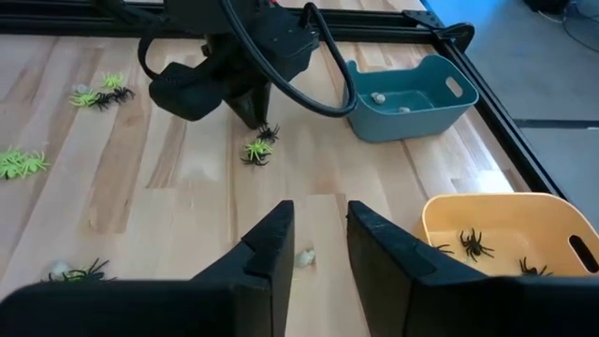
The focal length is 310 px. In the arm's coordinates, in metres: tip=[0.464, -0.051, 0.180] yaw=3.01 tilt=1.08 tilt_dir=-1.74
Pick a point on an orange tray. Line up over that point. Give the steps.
Orange tray: at (533, 227)
Spot straight below the gripper: (293, 333)
Offset right in the image: about 0.238 m
Offset up in the image: about 0.092 m
Image right, in the arm's axes = (cos(yaw), sin(yaw)) = (cos(3.01), sin(3.01)) = (-0.991, 0.131)
Image up, in the arm's axes = (-sin(yaw), cos(yaw)) = (-0.131, -0.991)
Move = offset right * image right + offset up * image up = 0.238 * (-0.991, 0.131) + 0.092 * (-0.131, -0.991) = (-0.248, -0.060) m
New position = tip + move = (0.464, -0.051) + (-0.248, -0.060) = (0.216, -0.111) m
Distance to move = sqrt((-0.248)^2 + (-0.060)^2) = 0.255 m
Already lined up (within 0.02 m)? 0.255 >= 0.02, so no
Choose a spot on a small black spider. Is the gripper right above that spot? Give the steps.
Small black spider: at (103, 97)
Spot straight below the gripper: (293, 333)
Offset right in the image: about -0.245 m
Offset up in the image: about 0.255 m
Image right, in the arm's axes = (cos(yaw), sin(yaw)) = (cos(3.01), sin(3.01)) = (-0.991, 0.131)
Image up, in the arm's axes = (-sin(yaw), cos(yaw)) = (-0.131, -0.991)
Move = offset right * image right + offset up * image up = -0.245 * (-0.991, 0.131) + 0.255 * (-0.131, -0.991) = (0.209, -0.285) m
New position = tip + move = (0.464, -0.051) + (0.209, -0.285) = (0.673, -0.336) m
Distance to move = sqrt(0.209^2 + (-0.285)^2) = 0.353 m
Lined up (within 0.02 m)? 0.353 >= 0.02, so no
